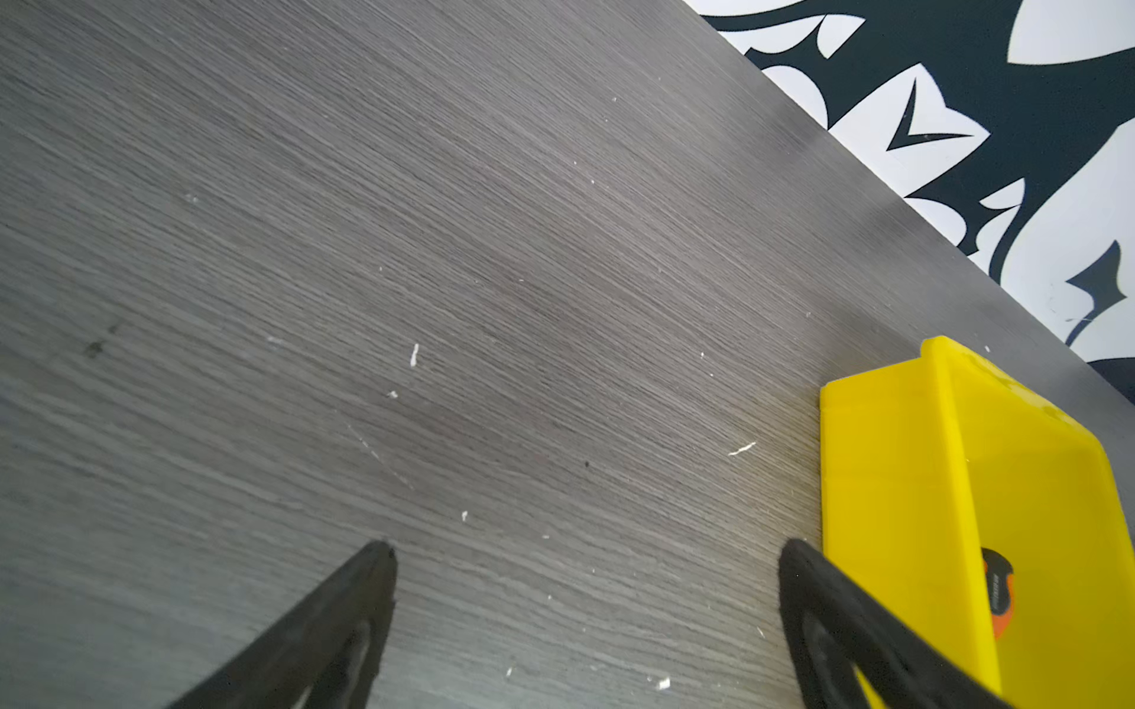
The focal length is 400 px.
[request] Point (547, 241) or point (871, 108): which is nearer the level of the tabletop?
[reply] point (547, 241)
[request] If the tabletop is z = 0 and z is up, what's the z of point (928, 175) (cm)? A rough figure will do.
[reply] 2
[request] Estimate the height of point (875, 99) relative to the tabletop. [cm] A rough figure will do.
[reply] 3
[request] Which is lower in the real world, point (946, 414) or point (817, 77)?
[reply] point (817, 77)
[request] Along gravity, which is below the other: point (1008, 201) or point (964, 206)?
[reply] point (964, 206)
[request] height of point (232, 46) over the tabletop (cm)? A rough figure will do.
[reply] 0
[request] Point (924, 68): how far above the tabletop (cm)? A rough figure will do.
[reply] 7
